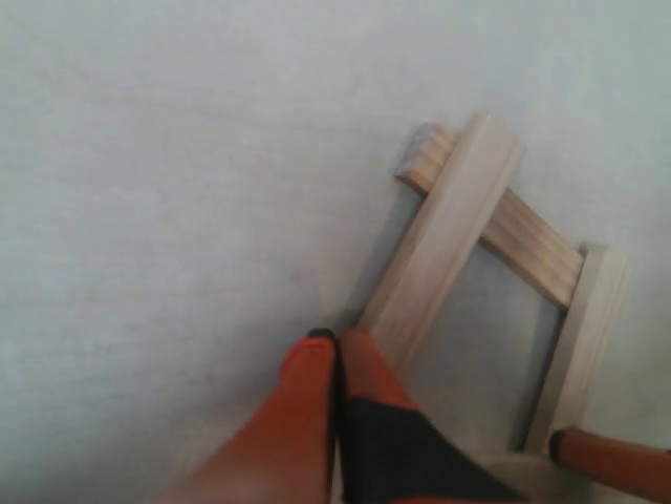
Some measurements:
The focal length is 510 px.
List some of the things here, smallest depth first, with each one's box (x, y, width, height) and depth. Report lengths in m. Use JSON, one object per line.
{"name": "wooden block", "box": [359, 114, 164, 256], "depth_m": 0.130}
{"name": "wooden block", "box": [397, 126, 186, 183], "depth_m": 0.158}
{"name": "wooden block", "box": [524, 246, 104, 207], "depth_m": 0.176}

